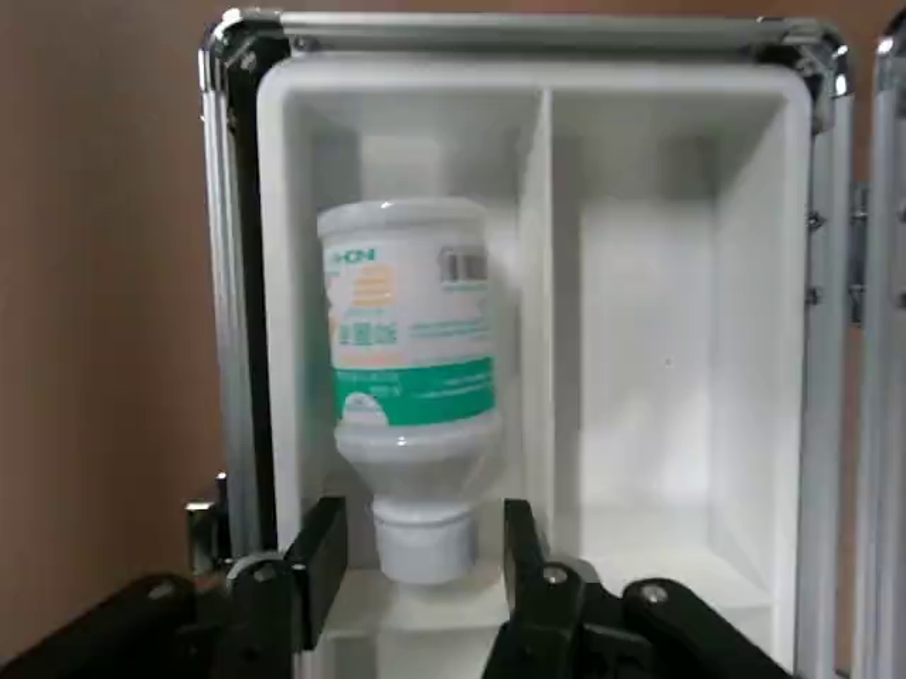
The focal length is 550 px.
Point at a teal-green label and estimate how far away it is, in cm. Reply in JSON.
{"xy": [404, 396], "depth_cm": 13.0}
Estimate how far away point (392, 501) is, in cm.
14.2
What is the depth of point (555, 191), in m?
0.171
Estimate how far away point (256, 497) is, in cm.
13.6
